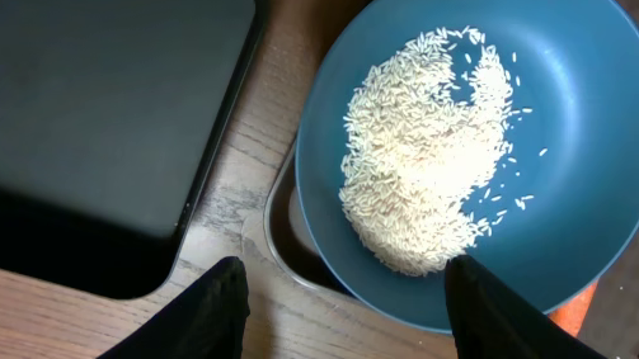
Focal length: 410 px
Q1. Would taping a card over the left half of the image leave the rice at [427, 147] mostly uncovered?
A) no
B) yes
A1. B

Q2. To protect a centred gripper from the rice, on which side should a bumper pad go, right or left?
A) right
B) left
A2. A

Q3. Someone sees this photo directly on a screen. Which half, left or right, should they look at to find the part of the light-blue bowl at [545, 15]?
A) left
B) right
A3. B

